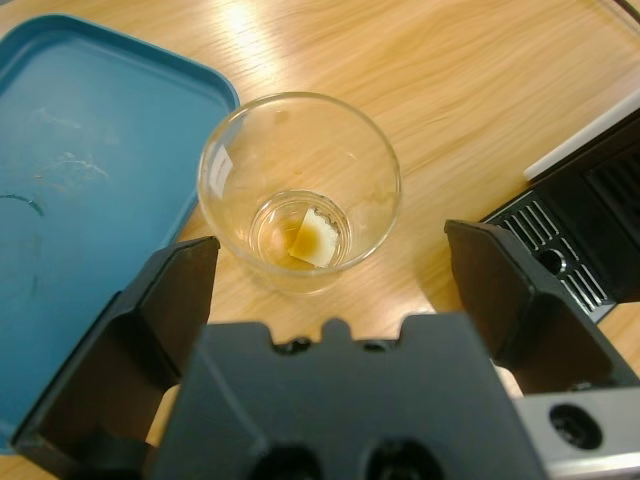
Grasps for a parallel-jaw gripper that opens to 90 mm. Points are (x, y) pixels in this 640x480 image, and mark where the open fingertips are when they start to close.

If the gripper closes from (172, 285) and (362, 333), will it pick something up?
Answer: No

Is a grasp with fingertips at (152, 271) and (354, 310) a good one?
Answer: No

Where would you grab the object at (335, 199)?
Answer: [[197, 211], [394, 242]]

